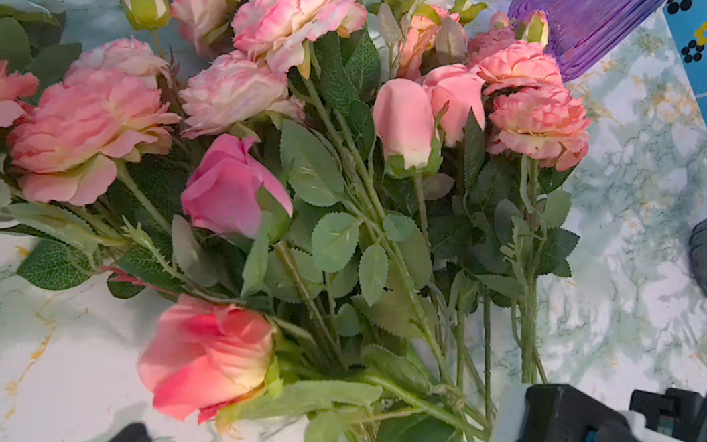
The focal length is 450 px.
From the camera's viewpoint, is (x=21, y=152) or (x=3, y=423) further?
(x=3, y=423)

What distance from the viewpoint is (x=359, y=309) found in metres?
0.29

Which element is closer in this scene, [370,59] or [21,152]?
[21,152]

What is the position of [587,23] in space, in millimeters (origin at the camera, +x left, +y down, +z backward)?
(-219, -174, -406)

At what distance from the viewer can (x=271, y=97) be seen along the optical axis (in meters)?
0.26

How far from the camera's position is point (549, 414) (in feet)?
0.57

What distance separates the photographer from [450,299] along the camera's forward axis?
330 mm

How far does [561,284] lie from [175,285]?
353mm

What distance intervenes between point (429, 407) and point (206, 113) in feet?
0.65

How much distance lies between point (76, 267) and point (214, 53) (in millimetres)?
146

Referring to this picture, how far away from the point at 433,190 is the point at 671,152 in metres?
0.41

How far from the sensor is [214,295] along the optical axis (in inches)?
9.50

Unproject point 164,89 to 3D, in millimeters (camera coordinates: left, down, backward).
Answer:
(108, -72, -258)

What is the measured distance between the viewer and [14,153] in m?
0.20

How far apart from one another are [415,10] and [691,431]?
27.8 cm

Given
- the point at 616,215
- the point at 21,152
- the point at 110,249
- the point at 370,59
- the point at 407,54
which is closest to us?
the point at 21,152

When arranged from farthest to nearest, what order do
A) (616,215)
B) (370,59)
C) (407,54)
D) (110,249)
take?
(616,215), (407,54), (370,59), (110,249)

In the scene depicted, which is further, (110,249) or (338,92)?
(338,92)

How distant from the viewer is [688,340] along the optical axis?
0.49 m

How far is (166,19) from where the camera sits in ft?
0.91

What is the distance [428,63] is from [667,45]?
1.582 ft

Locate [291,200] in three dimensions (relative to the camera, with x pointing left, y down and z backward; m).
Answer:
(0.035, -0.012, -0.262)

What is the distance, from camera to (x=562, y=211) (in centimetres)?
36.9
